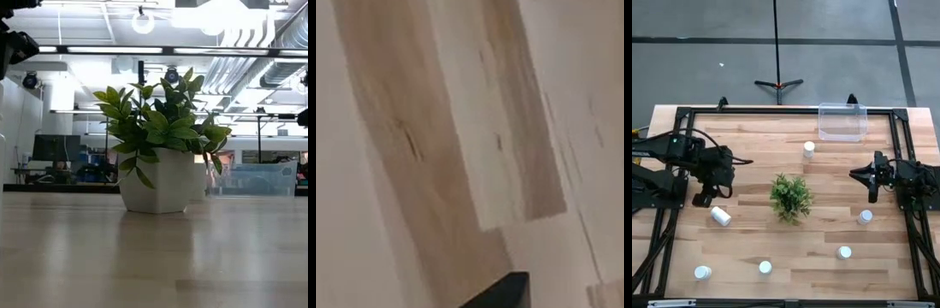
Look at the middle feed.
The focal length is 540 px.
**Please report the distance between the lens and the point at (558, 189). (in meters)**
0.28 m, roughly.

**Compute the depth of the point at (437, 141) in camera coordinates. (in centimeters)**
The point at (437, 141) sits about 29 cm away.

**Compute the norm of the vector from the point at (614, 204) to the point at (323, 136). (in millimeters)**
About 154 mm, straight-line.

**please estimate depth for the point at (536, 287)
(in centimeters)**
It's 28 cm away.

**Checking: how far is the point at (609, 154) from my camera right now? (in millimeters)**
Depth: 283 mm.

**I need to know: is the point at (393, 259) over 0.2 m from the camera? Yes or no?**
yes

